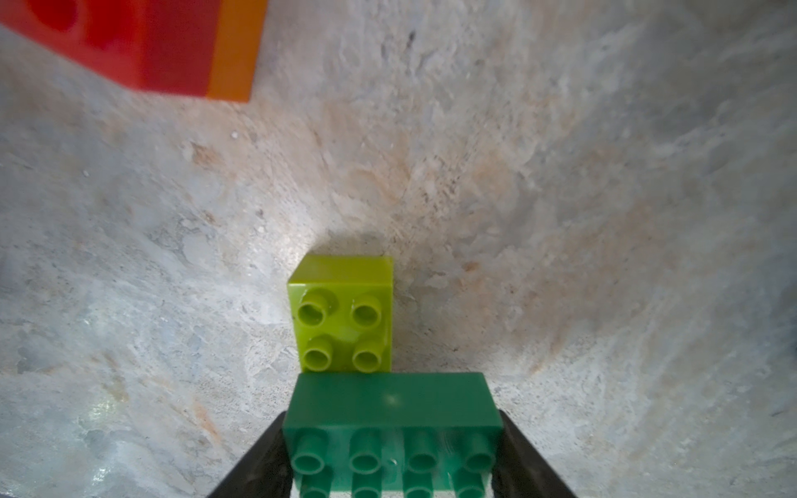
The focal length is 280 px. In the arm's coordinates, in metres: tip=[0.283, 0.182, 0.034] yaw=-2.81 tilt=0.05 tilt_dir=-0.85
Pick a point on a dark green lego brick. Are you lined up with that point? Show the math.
Dark green lego brick: pixel (389, 431)
Where the gripper would land: (387, 423)
Gap right in the picture: about 0.001 m
Gap up in the picture: about 0.015 m, after correcting for the viewing angle (in raw pixels, the point is below the landing spot)
Picture right, in the arm's axes = (cos(yaw), sin(yaw)) = (cos(-2.81), sin(-2.81)) = (-0.946, -0.326)
Picture up, in the arm's axes = (-sin(yaw), cos(yaw)) = (0.326, -0.946)
Move = gap right * picture right + gap up * picture up = 0.001 * (-0.946, -0.326) + 0.015 * (0.326, -0.946) = (0.004, -0.015) m
Goal = tip + move = (0.283, 0.182) + (0.004, -0.015) = (0.287, 0.167) m
Length of the move = sqrt(0.004^2 + (-0.015)^2) = 0.016 m
Lined up (within 0.02 m)? 0.016 < 0.02, so yes
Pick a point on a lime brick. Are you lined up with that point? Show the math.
Lime brick: pixel (345, 315)
Where the gripper would land: (387, 423)
Gap right in the picture: about -0.013 m
Gap up in the picture: about 0.037 m
Picture right, in the arm's axes = (cos(yaw), sin(yaw)) = (cos(-2.81), sin(-2.81)) = (-0.946, -0.326)
Picture up, in the arm's axes = (-sin(yaw), cos(yaw)) = (0.326, -0.946)
Move = gap right * picture right + gap up * picture up = -0.013 * (-0.946, -0.326) + 0.037 * (0.326, -0.946) = (0.024, -0.031) m
Goal = tip + move = (0.283, 0.182) + (0.024, -0.031) = (0.307, 0.151) m
Length of the move = sqrt(0.024^2 + (-0.031)^2) = 0.039 m
Lined up (within 0.02 m)? 0.039 >= 0.02, so no
